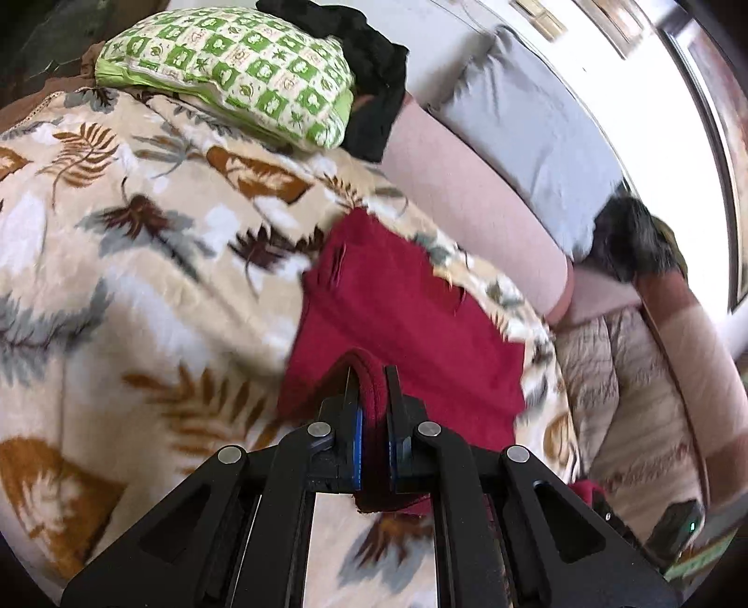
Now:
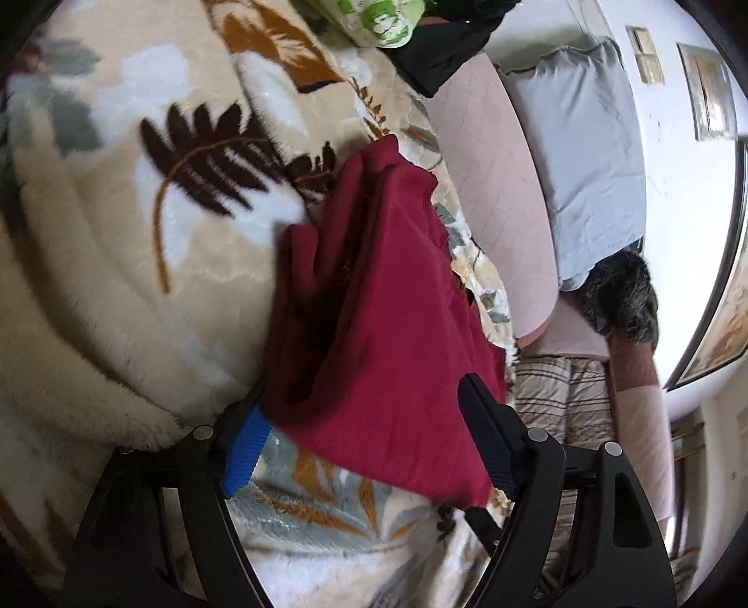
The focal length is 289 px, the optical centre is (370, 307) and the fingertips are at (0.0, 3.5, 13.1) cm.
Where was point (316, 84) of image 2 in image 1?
[298, 195]
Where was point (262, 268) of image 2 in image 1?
[295, 289]
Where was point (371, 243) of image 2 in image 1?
[342, 276]
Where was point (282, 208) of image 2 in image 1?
[298, 264]
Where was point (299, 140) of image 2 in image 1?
[296, 233]
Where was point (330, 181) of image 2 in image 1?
[321, 245]
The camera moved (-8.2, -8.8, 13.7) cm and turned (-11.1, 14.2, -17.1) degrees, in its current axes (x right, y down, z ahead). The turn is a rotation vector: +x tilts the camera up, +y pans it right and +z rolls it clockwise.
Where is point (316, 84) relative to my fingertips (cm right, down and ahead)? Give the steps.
Same point in image 1: (298, 195)
Lens distortion: too large to triangulate
Estimated depth: about 17.3 cm
Right of the camera: about -4.2 cm
Down from the camera: about -17.3 cm
From the fingertips = (right, down, depth) - fingertips = (-4.2, -17.3, 17.3) - (0.0, 3.5, 13.1) = (-4.2, -20.8, 4.2) cm
Between the fingers? no
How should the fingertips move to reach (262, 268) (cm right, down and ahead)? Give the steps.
Same point in image 1: (295, 289)
Lens distortion: small
Corrected for the turn = (295, 289) rotated by (11.1, -14.2, 17.1) degrees = (227, 191)
Shift in y = 191 - 268 = -77 px
Pixels from centre = 191 - 307 = -116 px
Depth = (focal length * move down - pixels from centre * move ahead) / shift = (289 * (-8.8) - (-116) * 13.7) / (-77) = (-2543.2 - (-1589.2)) / (-77) = -954 / (-77) = 12.4 cm
Right of the camera: about -4.9 cm
Down from the camera: about -1.7 cm
From the fingertips = (right, down, depth) - fingertips = (-4.9, -1.7, 12.4) - (0.0, 3.5, 13.1) = (-4.9, -5.2, -0.7) cm
Between the fingers? no
